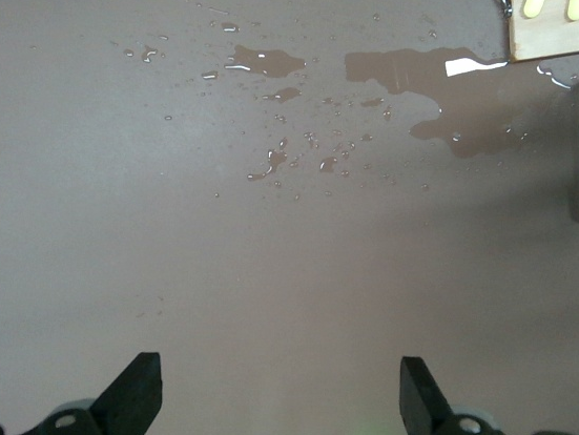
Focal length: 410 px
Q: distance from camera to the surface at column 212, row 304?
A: The surface at column 212, row 304 appears at a camera distance of 25.3 inches.
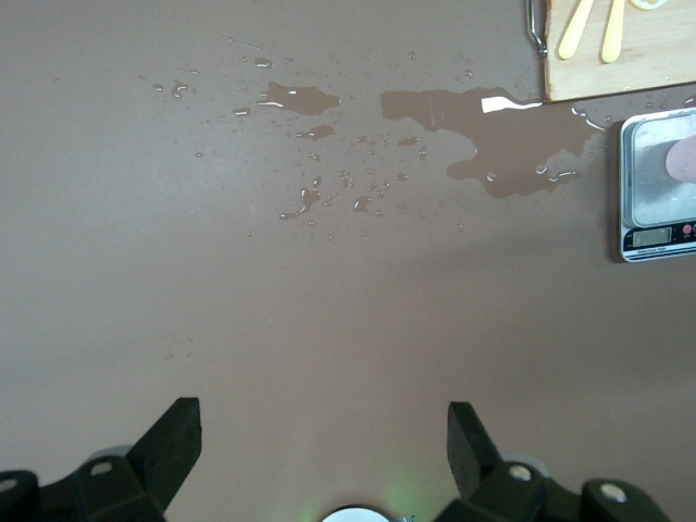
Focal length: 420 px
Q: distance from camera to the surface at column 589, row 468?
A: The surface at column 589, row 468 appears at a camera distance of 27.6 inches.
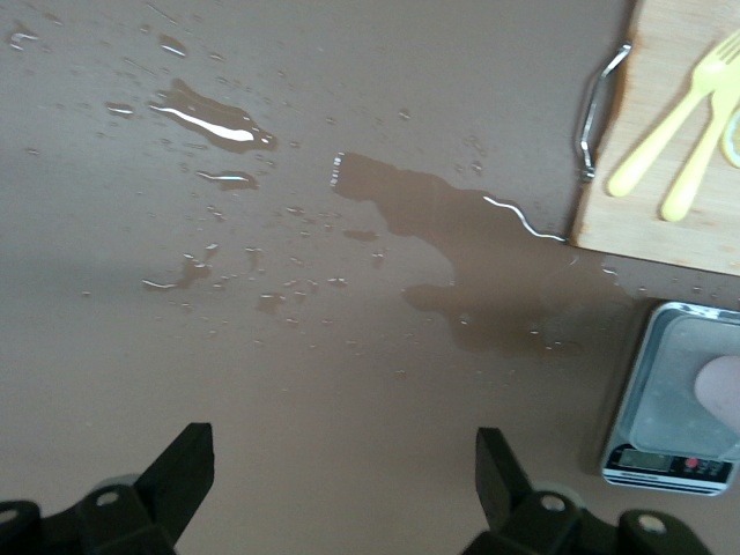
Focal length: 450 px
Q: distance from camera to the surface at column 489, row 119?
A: The surface at column 489, row 119 appears at a camera distance of 15.4 inches.
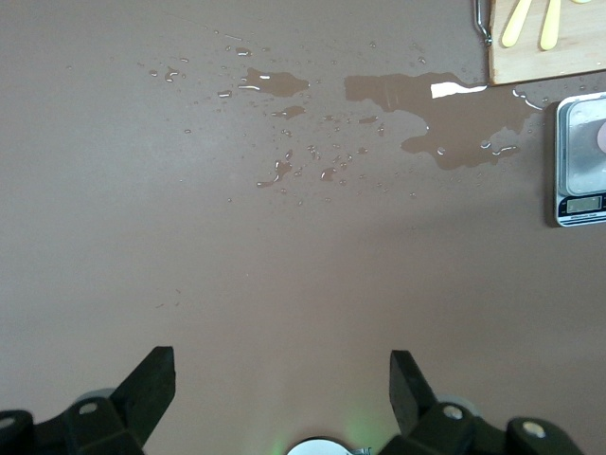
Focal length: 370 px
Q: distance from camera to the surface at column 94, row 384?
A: The surface at column 94, row 384 appears at a camera distance of 27.3 inches.
